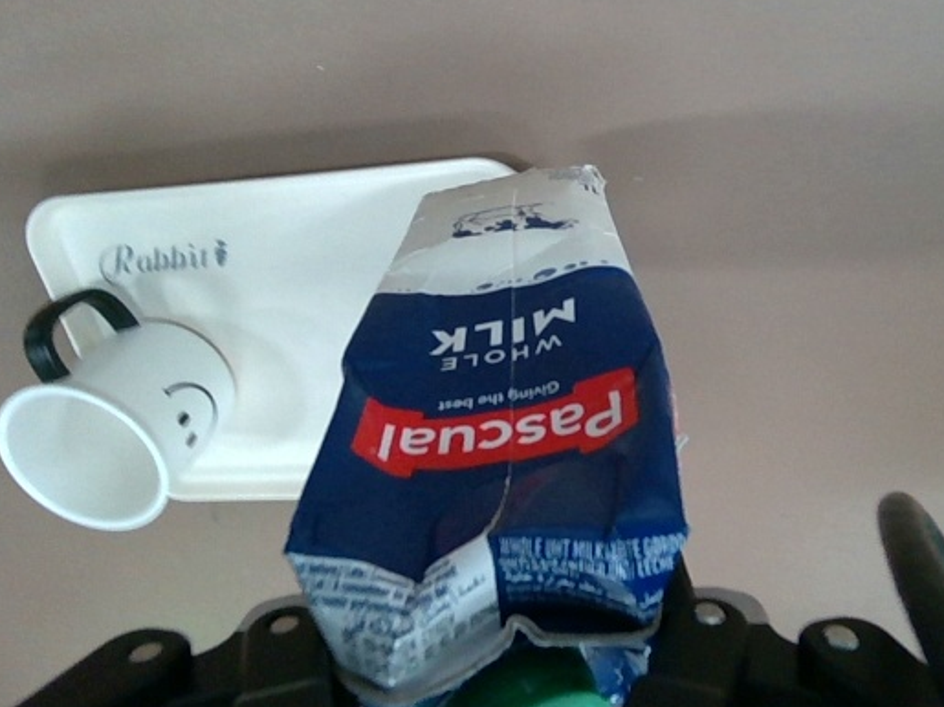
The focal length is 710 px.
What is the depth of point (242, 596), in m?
0.543
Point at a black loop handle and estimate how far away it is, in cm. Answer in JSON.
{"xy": [46, 361], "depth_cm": 36.4}
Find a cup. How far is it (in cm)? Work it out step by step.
Position in the image: (94, 442)
Edges: (62, 515), (150, 321)
Apparent span = sqrt((150 - 62)**2 + (515 - 321)**2) = 213 px
True span ~ 11.7 cm
Depth = focal length * true span / apparent span = 710 * 11.7 / 213 = 39.0 cm
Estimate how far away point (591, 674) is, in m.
0.113
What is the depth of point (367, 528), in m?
0.107
